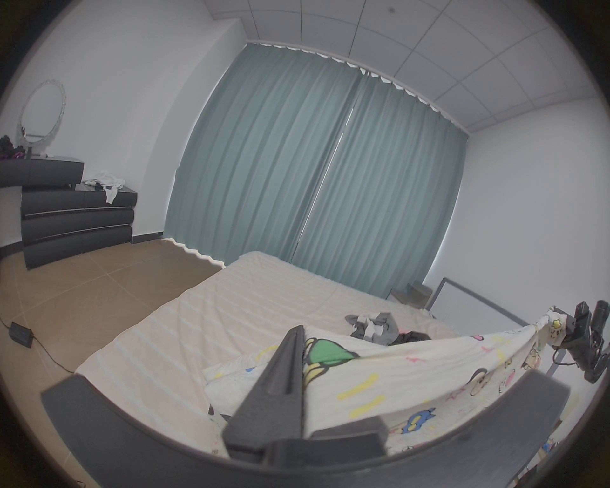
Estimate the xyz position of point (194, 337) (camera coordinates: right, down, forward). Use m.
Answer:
(-0.348, 0.297, 0.418)

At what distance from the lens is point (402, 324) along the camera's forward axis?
41.35 inches

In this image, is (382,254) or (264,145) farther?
(382,254)

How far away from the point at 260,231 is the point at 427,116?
8.237ft

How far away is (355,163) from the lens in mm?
1565

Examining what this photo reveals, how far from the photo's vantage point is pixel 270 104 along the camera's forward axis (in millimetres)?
1452

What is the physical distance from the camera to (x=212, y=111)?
1.449 metres

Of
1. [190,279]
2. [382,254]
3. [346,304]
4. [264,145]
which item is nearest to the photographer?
[346,304]

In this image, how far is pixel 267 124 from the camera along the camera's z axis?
149.7cm

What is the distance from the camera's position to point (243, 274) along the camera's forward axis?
3.187 feet

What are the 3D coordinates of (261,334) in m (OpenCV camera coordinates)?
(-0.164, 0.345, 0.565)

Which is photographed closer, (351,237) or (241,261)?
(241,261)

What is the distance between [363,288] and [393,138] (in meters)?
1.741

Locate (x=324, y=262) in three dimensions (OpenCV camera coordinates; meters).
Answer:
(0.214, 0.205, 1.748)

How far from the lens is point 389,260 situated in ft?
5.744

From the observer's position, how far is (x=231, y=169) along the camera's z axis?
1.589 m

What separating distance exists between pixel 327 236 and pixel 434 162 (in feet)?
5.281

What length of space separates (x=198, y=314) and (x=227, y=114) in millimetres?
2035

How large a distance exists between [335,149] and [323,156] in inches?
6.03

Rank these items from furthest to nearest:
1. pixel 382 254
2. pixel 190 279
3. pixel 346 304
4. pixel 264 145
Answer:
pixel 382 254 → pixel 264 145 → pixel 190 279 → pixel 346 304

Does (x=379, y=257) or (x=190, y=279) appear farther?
(x=379, y=257)

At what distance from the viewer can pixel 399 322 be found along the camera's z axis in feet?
3.528

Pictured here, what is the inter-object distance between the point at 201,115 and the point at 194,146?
406mm
